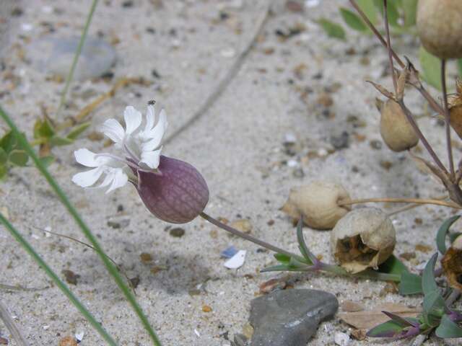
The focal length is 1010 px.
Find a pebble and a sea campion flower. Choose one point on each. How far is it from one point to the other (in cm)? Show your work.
Pebble: pixel (64, 53), depth ~ 35.4 cm
Sea campion flower: pixel (146, 169), depth ~ 22.7 cm
Difference in the image plane ~ 5.7 cm
Depth difference = 35.4 - 22.7 = 12.7 cm
Total distance = sqrt(difference in the image plane**2 + depth difference**2) = sqrt(5.7**2 + 12.7**2) = 13.9 cm
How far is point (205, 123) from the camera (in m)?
0.331
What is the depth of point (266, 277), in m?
0.263
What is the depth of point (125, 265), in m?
0.267
